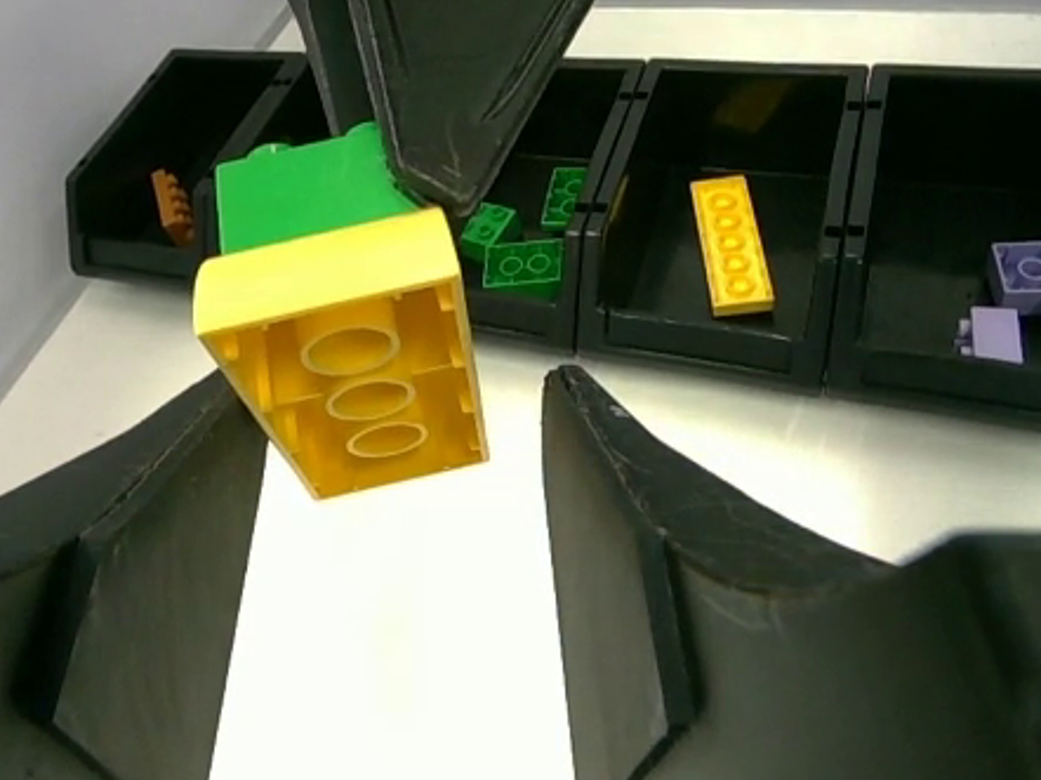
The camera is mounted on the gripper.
**Next, the distance between the yellow brick @ (335, 333) and the lilac brick @ (1032, 274). (Unit: cm) Use a full sentence.**
From the yellow brick @ (335, 333) to the lilac brick @ (1032, 274) it is 44.1 centimetres.

**For my lab report, what is the width of the yellow brick @ (335, 333) in cm? Use a full sentence.**
From the image, the width of the yellow brick @ (335, 333) is estimated at 3.2 centimetres.

